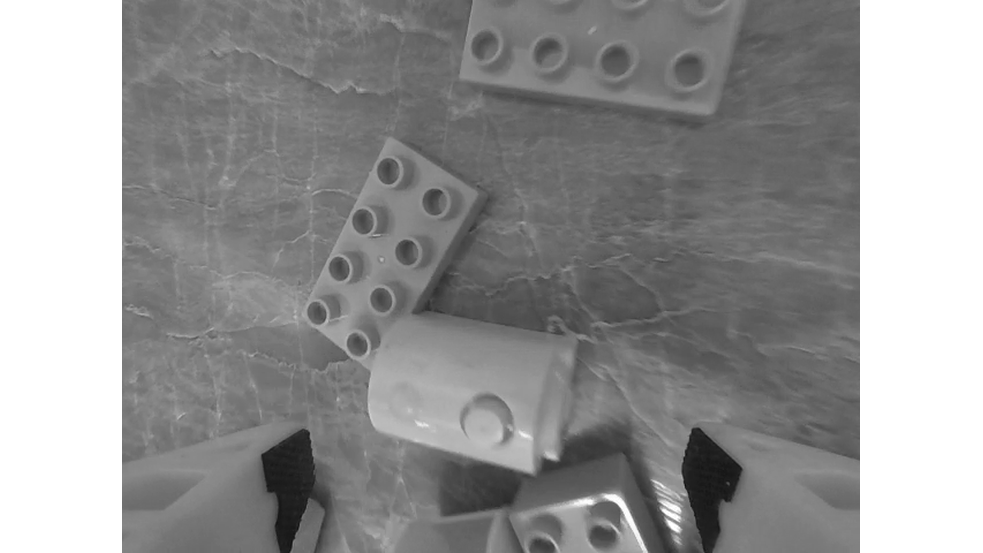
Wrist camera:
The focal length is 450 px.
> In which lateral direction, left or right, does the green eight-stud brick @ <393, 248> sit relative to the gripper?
left
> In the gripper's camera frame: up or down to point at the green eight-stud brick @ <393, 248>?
up
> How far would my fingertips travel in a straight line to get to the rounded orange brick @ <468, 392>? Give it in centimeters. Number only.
1.6
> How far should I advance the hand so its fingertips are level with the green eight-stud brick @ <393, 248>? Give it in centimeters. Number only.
4.7
